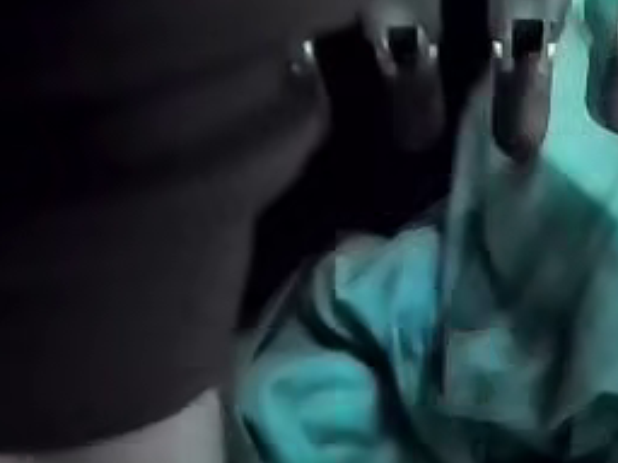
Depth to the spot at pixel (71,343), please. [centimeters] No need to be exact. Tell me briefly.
The spot at pixel (71,343) is at a depth of 7 centimeters.
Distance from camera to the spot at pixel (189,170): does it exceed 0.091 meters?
No.
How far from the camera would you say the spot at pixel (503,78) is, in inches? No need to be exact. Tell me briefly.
In camera coordinates, the spot at pixel (503,78) has a depth of 6 inches.
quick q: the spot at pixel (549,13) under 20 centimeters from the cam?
Yes.
